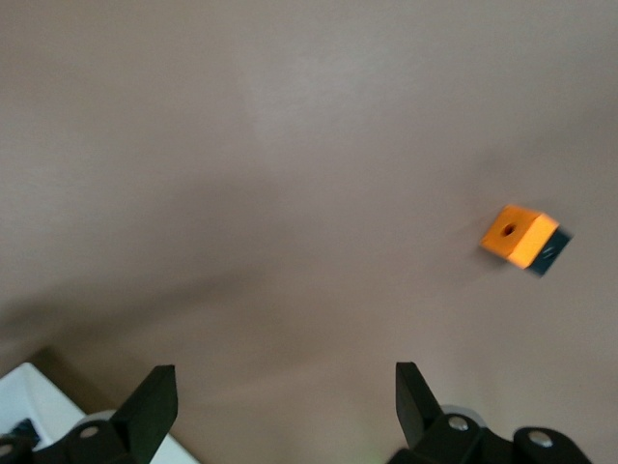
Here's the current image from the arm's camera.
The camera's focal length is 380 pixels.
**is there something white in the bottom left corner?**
Yes, partly in view

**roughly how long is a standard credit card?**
About 85.6 mm

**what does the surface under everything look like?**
It's a plain, smooth greyish-beige surface with soft shadows on it.

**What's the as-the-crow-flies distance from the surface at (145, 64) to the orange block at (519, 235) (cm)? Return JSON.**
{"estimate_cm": 54.3}

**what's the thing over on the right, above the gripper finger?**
It's a small orange block-like part with a round hole and a black end.

